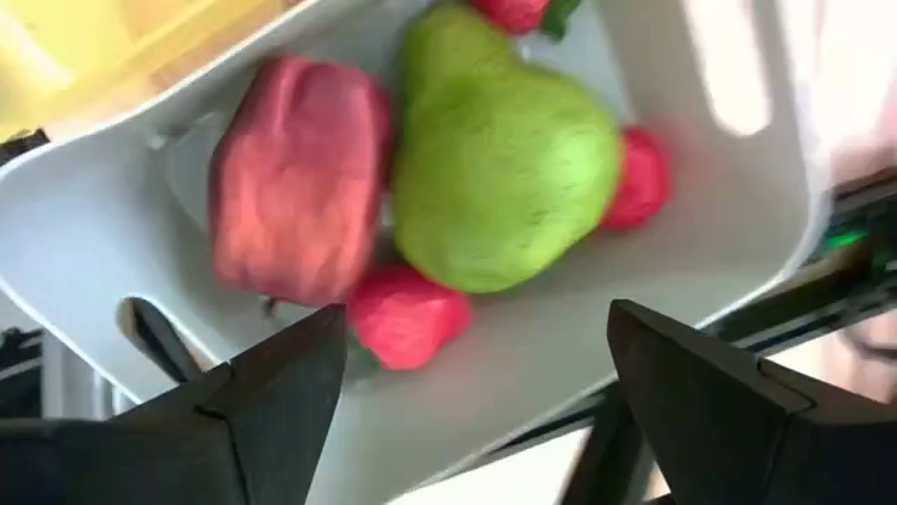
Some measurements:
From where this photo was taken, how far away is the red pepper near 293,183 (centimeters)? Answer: 12.8
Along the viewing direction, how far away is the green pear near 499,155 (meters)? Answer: 0.128
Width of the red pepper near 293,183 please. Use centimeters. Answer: 4.6
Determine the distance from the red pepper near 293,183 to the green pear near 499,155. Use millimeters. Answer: 58
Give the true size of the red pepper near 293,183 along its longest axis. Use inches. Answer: 2.7
